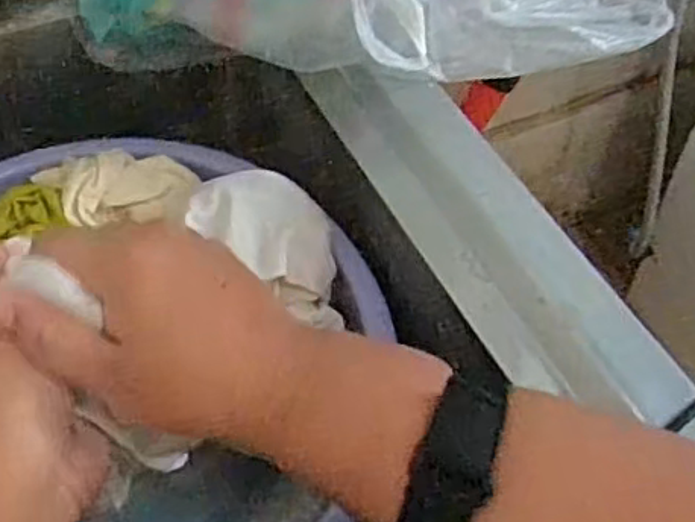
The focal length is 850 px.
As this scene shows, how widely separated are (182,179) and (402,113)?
0.148 meters

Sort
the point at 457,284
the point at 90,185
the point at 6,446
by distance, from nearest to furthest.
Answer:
the point at 6,446 → the point at 457,284 → the point at 90,185

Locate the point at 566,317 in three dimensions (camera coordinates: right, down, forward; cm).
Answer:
(10.5, 2.7, 44.6)

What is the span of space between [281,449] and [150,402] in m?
0.051

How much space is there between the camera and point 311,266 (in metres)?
0.507

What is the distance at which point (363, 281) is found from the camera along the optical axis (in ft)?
1.717

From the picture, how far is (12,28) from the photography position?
0.526m

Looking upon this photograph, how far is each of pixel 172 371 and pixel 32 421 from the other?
56 millimetres

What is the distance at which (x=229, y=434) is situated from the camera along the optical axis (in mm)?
315

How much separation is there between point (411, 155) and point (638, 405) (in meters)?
0.178

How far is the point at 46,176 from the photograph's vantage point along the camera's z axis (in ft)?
1.775

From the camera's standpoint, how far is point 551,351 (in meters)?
0.437

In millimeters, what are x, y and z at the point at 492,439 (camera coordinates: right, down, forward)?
(49, 62, 315)

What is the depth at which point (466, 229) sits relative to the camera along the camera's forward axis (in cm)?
47.2

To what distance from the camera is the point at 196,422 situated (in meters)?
0.315

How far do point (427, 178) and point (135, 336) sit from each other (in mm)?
230

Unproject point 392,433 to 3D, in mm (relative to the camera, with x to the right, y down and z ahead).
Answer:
(14, 60, 310)

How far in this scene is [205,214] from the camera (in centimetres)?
49.7

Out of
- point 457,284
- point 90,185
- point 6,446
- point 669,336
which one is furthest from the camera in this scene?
point 669,336

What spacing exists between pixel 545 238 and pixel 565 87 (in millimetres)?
703

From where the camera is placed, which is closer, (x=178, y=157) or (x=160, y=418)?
(x=160, y=418)

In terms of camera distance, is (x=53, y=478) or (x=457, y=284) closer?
(x=53, y=478)
